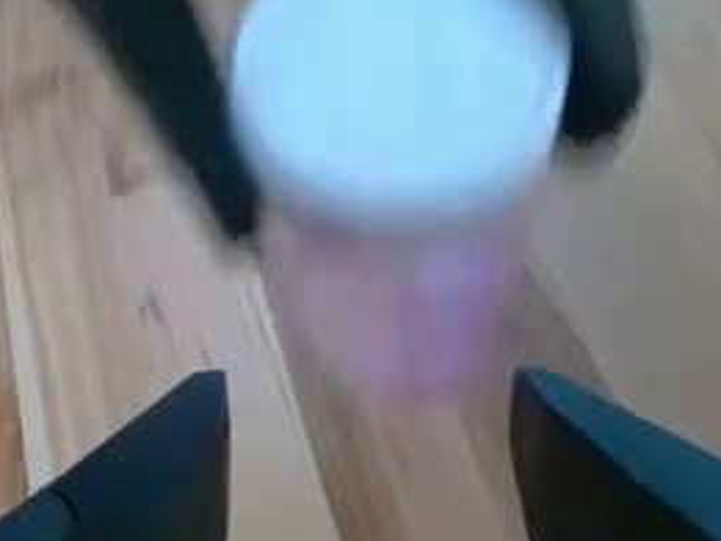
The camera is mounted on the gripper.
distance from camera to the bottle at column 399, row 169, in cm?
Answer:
9.0 centimetres
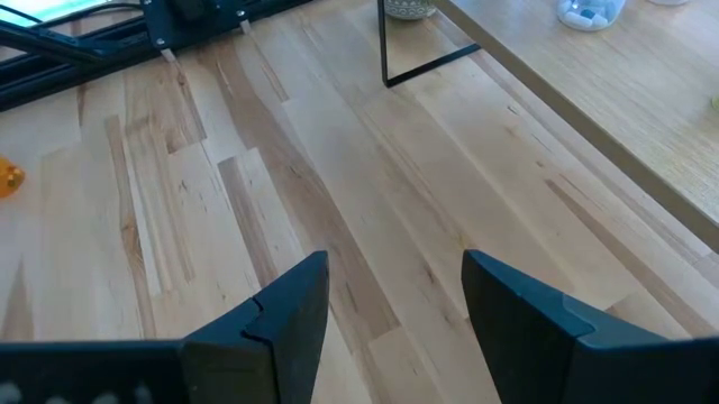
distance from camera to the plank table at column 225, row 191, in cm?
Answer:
35.5 centimetres
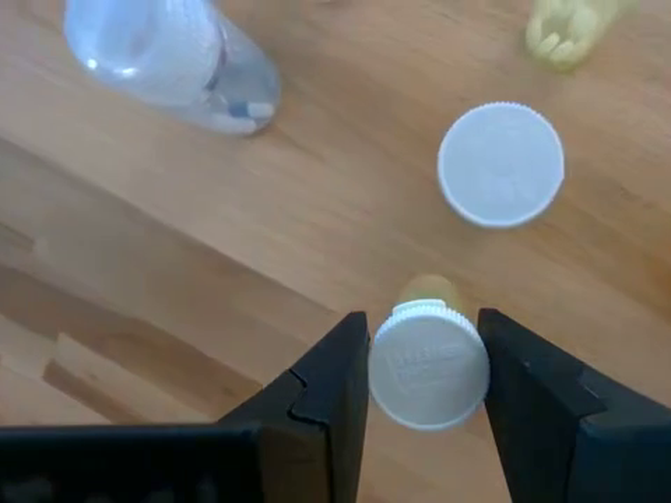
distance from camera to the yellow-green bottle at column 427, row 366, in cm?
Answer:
9.4 centimetres
